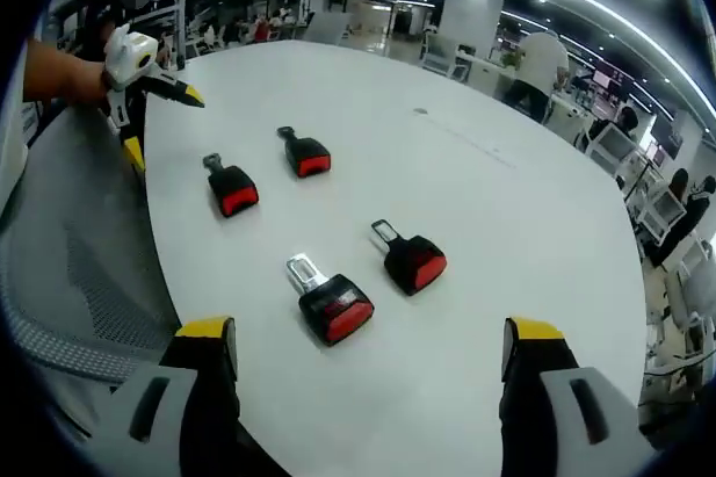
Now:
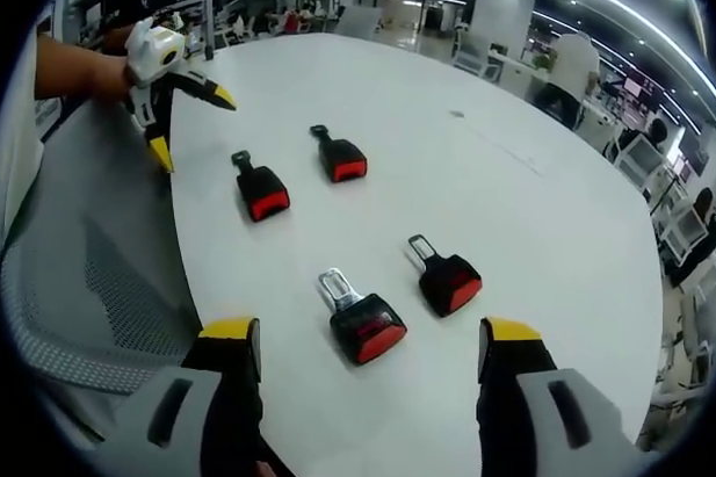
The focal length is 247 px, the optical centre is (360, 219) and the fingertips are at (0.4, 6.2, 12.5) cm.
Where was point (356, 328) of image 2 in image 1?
[324, 306]
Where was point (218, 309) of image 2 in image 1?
[193, 302]
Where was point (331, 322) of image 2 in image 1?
[300, 304]
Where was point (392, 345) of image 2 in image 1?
[362, 323]
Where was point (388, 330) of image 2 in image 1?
[356, 308]
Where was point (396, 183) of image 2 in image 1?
[359, 176]
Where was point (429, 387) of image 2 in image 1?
[402, 363]
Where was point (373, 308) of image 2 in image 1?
[340, 288]
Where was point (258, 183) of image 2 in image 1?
[228, 181]
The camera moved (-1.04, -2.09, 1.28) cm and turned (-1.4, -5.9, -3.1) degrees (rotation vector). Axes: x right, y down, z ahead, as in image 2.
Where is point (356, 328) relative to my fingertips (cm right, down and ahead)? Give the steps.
Match in image 1: (324, 306)
Lens distortion: too large to triangulate
Depth by eye: about 17.9 cm
Right of the camera: about -0.2 cm
Down from the camera: about 8.5 cm
Offset = (right, down, depth) - fingertips = (-0.2, 8.5, 17.9) - (0.4, 6.2, 12.5) = (-0.6, 2.3, 5.4) cm
Would closing now pinch that exact spot? no
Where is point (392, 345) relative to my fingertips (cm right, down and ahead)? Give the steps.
Match in image 1: (362, 323)
Lens distortion: too large to triangulate
Depth by eye: about 18.9 cm
Right of the camera: about 2.8 cm
Down from the camera: about 10.7 cm
Offset = (right, down, depth) - fingertips = (2.8, 10.7, 18.9) - (0.4, 6.2, 12.5) = (2.4, 4.5, 6.4) cm
Would closing now pinch that exact spot? no
